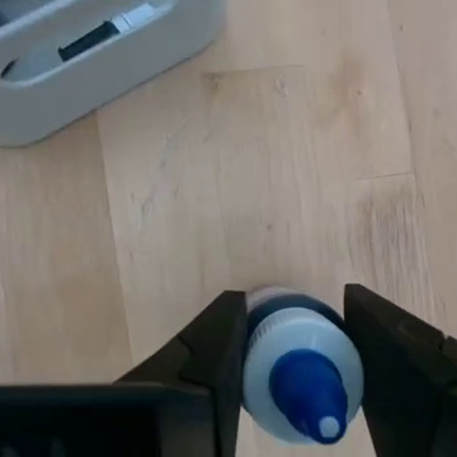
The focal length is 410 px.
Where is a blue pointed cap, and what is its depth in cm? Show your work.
Location: (295, 363)
Endpoints: (281, 357), (343, 431)
Span in the image = √((343 − 281)² + (431 − 357)²) = 97 px
Real span ≈ 1.7 cm
Distance from the camera = focal length × real span ÷ span in the image = 410 × 1.7 ÷ 97 = 7.2 cm
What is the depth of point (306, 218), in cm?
18.3
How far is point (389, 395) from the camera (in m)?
0.08
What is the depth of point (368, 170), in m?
0.19
